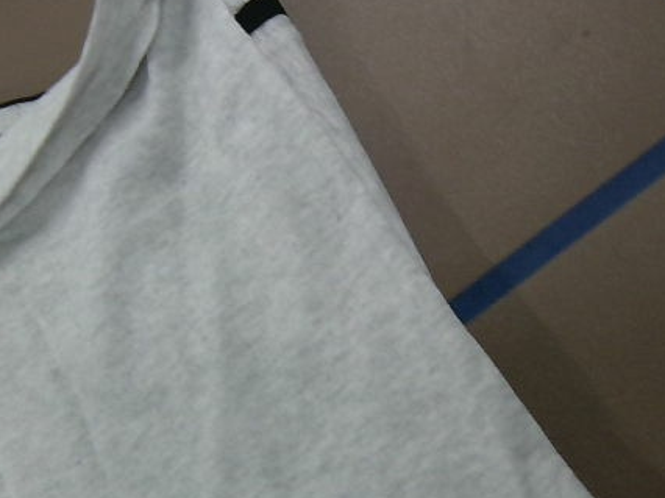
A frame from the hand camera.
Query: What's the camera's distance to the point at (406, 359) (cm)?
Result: Its depth is about 24.1 centimeters.
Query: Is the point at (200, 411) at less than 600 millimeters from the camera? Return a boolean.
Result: true
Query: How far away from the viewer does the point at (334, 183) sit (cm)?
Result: The depth is 26.0 centimeters.
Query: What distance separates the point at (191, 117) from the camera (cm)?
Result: The point at (191, 117) sits about 29.2 centimeters away.
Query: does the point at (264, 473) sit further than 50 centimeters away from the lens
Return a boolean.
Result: false
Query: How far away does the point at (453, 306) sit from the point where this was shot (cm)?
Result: 24.8 centimeters, roughly.
